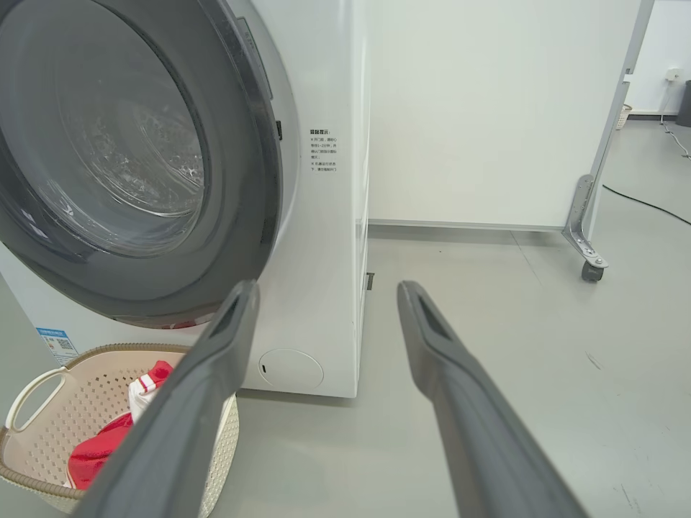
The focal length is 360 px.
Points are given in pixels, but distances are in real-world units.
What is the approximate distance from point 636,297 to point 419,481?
72.6 centimetres

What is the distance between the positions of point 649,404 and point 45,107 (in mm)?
1019

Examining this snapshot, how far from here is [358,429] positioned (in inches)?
22.59

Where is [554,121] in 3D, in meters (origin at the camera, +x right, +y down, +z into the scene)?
(0.497, -0.327, 0.880)

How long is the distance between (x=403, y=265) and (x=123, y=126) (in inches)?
29.84

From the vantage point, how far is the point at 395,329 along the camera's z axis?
78.2 centimetres

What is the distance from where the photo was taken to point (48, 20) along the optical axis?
13.18 inches

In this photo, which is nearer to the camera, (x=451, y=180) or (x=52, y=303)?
(x=52, y=303)

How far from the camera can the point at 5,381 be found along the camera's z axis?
0.635 metres

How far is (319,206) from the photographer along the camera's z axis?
0.402 metres

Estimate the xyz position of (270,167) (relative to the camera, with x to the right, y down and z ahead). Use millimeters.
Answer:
(-68, -83, 314)

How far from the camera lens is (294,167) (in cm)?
39.0

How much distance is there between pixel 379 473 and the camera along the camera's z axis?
20.30 inches

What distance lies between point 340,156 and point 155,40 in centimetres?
19.6

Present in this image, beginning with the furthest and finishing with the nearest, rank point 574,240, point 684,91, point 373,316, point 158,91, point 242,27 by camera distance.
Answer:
point 684,91, point 574,240, point 373,316, point 158,91, point 242,27

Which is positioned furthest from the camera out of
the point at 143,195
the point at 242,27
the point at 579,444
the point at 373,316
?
the point at 373,316

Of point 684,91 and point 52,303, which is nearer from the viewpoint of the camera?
point 52,303

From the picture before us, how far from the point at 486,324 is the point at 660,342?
1.104ft

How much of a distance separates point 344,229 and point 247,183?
13.3 cm

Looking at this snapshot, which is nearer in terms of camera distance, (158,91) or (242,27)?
(242,27)

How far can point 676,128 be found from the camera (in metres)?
2.318

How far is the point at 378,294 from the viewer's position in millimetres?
890

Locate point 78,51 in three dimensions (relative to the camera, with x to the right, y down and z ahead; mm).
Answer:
(-300, -234, 360)
